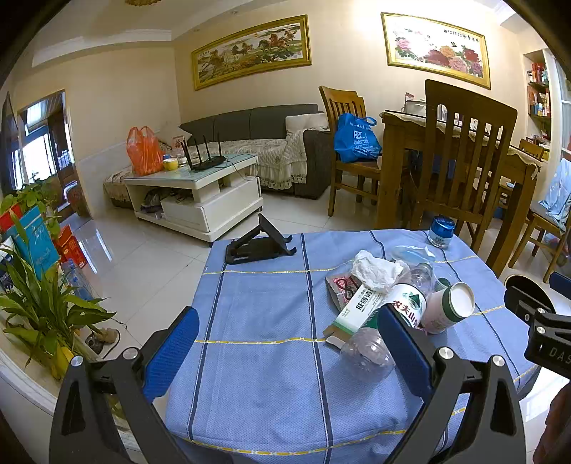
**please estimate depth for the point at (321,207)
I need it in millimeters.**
1697 millimeters.

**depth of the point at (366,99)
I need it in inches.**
72.4 inches.

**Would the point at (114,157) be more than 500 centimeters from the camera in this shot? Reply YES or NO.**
NO.

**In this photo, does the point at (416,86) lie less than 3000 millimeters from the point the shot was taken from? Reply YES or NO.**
YES.

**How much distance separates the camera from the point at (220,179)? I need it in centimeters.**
144.3 centimeters.

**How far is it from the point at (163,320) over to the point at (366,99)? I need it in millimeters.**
2586 millimeters.

